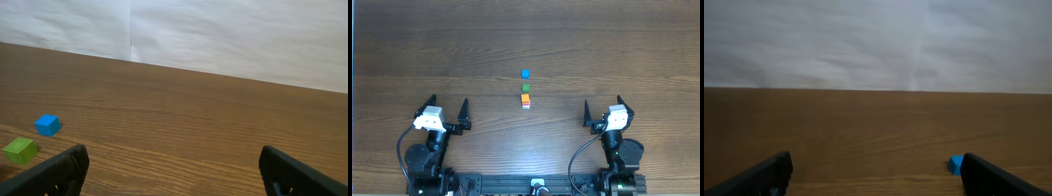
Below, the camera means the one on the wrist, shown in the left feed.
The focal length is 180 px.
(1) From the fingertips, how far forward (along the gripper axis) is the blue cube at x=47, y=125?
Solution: 6.9 inches
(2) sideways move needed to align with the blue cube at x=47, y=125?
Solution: 8.8 inches to the left
